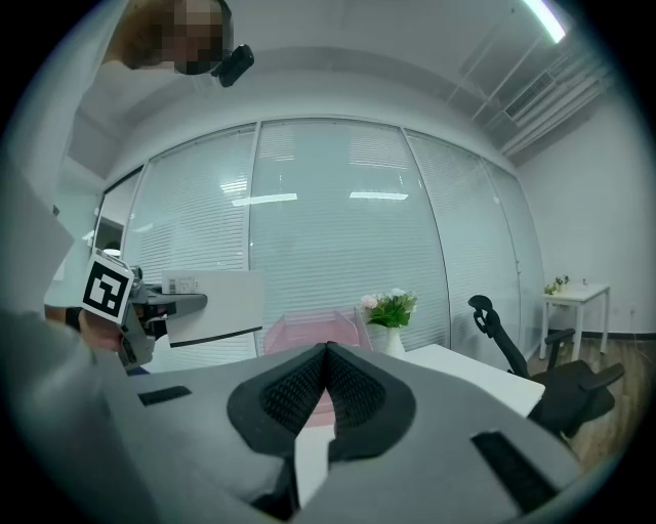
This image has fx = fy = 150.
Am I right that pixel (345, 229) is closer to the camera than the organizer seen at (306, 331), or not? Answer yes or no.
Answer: no
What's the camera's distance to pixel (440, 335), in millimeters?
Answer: 727 millimeters
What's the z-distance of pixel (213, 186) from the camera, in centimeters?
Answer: 74.5 centimeters
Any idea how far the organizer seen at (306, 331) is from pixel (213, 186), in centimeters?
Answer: 95.8 centimeters
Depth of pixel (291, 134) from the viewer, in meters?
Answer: 0.860 meters
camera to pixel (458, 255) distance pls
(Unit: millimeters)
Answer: 828 millimeters
